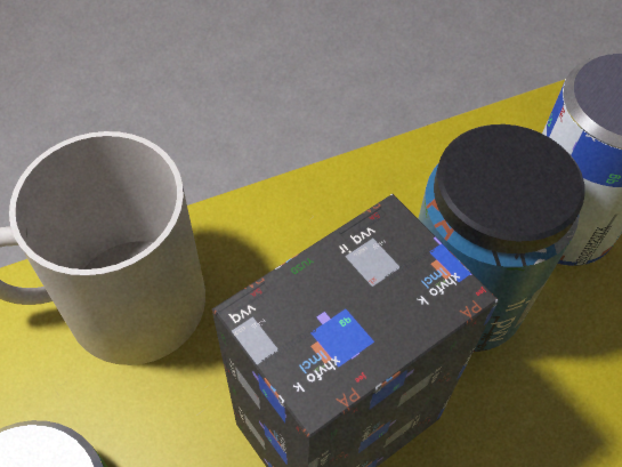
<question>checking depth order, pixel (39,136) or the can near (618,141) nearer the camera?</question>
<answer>The can near (618,141)</answer>
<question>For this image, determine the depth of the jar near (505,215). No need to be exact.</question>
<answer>35 cm</answer>
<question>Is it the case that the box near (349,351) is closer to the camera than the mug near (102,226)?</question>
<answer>Yes</answer>
